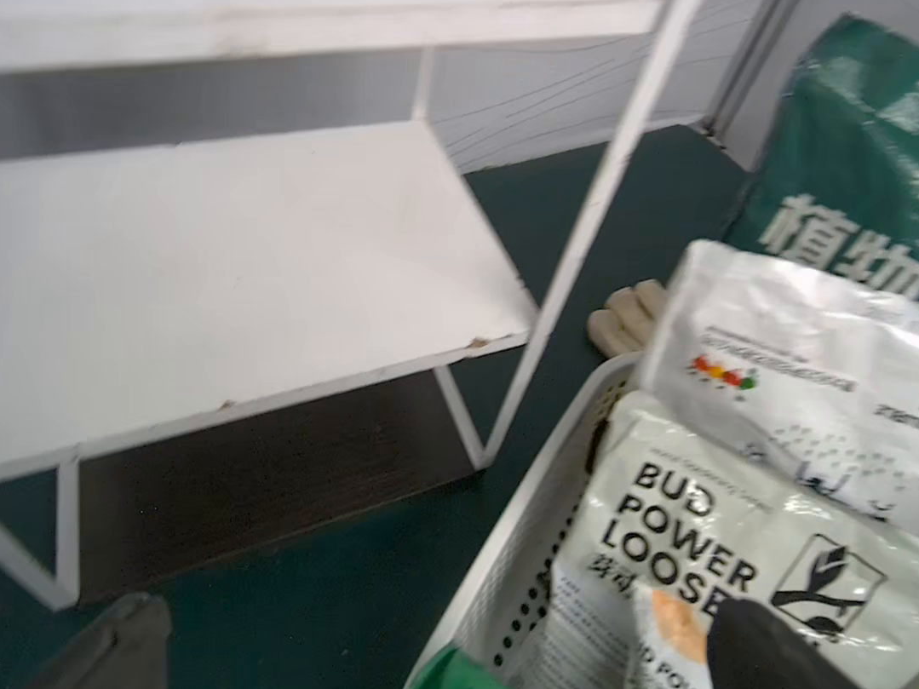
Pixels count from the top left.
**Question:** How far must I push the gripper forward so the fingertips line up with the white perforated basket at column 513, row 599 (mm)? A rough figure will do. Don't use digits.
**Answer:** two hundred six millimetres

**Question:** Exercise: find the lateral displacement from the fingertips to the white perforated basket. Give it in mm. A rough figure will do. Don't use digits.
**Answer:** fifty-two millimetres right

